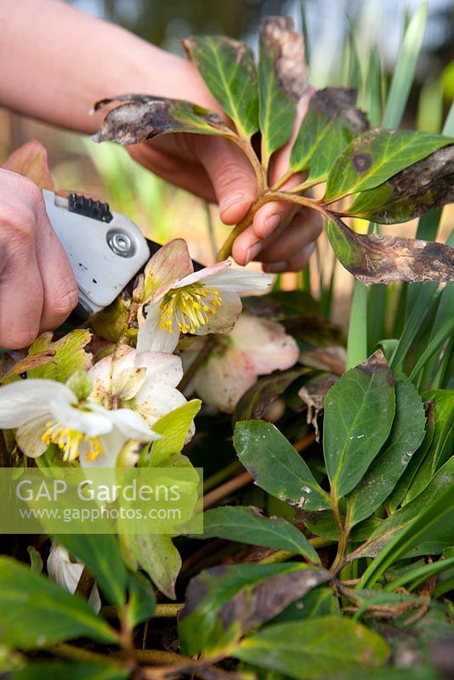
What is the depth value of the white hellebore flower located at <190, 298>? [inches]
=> About 19.1 inches
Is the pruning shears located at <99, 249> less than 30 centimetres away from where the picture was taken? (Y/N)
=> N
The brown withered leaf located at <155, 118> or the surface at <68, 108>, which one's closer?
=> The brown withered leaf located at <155, 118>
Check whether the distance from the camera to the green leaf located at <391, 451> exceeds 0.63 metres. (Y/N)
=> N
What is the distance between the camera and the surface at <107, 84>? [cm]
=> About 67.6 centimetres
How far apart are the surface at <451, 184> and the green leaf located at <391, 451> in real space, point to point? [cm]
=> About 14.6 centimetres
